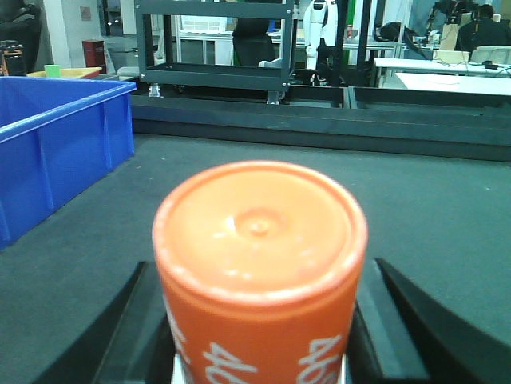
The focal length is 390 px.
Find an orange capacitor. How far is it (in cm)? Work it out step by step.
Position in the image: (260, 249)
Endpoints: (158, 272), (362, 272)
Size in pixels = 362 - 158 = 204 px
Physical size ≈ 4.4 cm
Depth = focal length × physical size / size in pixels = 390 × 4.4 / 204 = 8.4 cm
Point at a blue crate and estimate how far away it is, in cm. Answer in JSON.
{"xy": [56, 152], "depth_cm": 66.8}
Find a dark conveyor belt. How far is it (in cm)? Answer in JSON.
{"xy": [448, 233], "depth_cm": 65.4}
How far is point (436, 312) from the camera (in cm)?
8.4
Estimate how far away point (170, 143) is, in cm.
103.9
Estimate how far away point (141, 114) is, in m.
1.102
